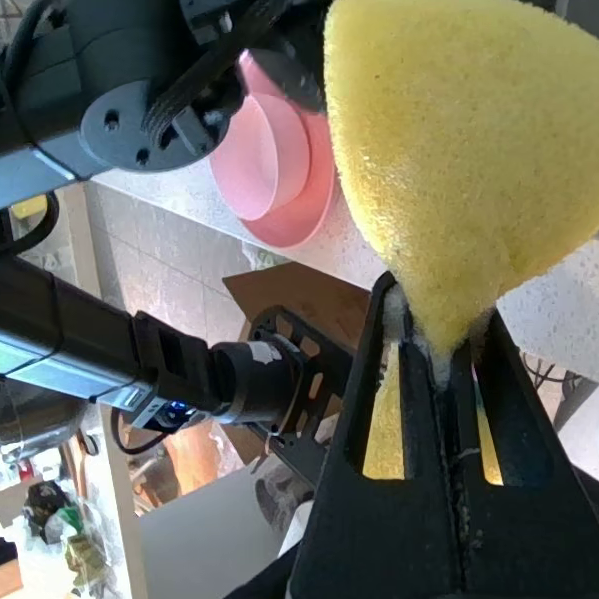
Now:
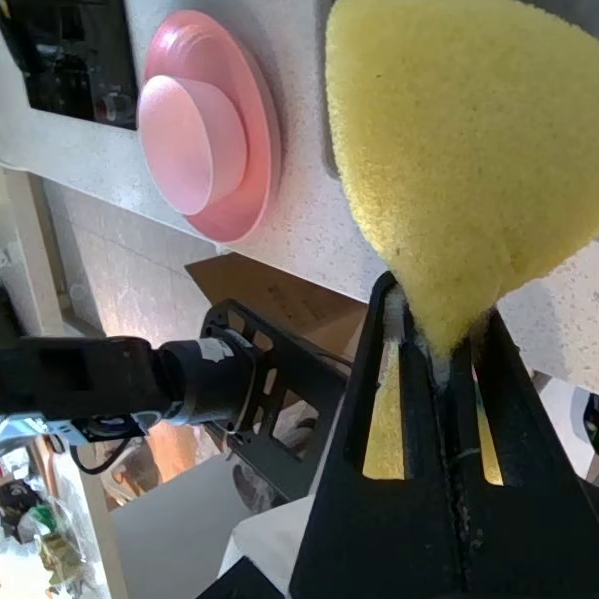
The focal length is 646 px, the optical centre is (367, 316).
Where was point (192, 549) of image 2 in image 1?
[213, 557]
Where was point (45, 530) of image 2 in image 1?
[72, 532]
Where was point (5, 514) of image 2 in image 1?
[34, 514]
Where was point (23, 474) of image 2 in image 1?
[54, 475]
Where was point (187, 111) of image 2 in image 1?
[256, 122]
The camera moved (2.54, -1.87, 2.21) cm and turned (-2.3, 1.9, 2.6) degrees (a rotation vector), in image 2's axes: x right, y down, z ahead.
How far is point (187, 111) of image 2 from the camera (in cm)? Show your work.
Same point in image 1: (256, 122)
Lens distortion: small
Without the rotation = (256, 122) rotated by (2.3, -1.9, -2.6) degrees = (223, 98)
Disparity in x = 223 - 187 = 36 px
Pixels from centre = 223 - 367 = -144 px
Depth = (focal length × move right - pixels from centre × move ahead) / disparity = (646 × 2.54 - (-144) × 2.21) / 36 = (1640.84 - (-318.24)) / 36 = 1959.08 / 36 = 54.4 cm
